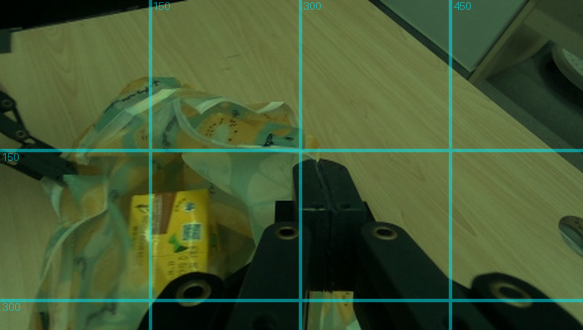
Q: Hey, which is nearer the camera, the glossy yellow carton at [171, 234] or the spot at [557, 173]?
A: the glossy yellow carton at [171, 234]
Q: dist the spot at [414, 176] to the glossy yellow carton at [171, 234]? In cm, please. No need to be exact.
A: 26 cm
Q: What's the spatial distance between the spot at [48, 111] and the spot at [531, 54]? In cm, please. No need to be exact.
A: 197 cm
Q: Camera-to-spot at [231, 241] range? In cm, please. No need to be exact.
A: 17 cm
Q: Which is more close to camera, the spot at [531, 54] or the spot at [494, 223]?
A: the spot at [494, 223]
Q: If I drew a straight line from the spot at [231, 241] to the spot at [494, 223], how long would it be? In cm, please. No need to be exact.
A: 28 cm
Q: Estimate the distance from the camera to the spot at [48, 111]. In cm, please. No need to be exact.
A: 31 cm
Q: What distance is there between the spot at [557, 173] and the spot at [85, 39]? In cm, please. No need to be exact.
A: 61 cm
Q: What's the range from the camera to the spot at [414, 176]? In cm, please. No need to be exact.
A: 32 cm
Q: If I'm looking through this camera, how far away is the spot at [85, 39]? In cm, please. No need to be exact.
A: 38 cm
